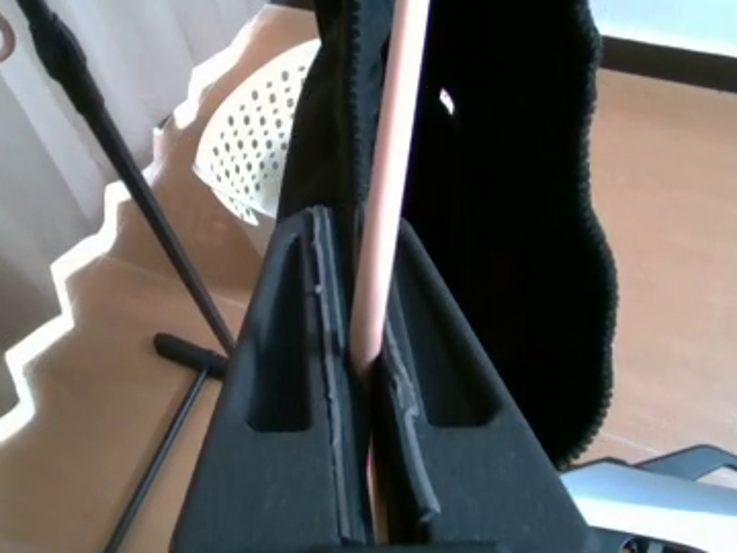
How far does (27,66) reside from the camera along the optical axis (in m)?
0.954

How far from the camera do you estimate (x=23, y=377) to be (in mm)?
1234

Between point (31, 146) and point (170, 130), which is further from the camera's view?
point (170, 130)

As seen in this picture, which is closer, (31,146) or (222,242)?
(31,146)

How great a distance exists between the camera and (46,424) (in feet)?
4.157

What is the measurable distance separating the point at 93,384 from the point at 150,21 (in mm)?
717

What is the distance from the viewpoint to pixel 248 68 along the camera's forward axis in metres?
1.496

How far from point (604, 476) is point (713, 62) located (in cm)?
100.7

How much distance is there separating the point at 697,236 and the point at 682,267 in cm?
7.7

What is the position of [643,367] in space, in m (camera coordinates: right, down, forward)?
(0.476, 0.159, 1.236)

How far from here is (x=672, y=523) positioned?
86.2 cm

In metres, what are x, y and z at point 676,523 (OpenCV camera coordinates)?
(0.369, 0.299, 0.861)

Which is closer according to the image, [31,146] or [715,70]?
[31,146]

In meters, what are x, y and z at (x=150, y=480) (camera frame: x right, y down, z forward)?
(-0.403, 0.374, 1.192)

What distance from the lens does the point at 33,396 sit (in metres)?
1.273

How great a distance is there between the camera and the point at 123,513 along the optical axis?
1.168 metres

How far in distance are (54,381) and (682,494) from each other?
1.115m

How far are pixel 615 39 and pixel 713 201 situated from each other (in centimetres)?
42.4

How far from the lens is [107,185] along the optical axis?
123.6cm

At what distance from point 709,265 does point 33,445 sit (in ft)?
4.387

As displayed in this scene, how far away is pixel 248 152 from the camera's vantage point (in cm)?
118.0
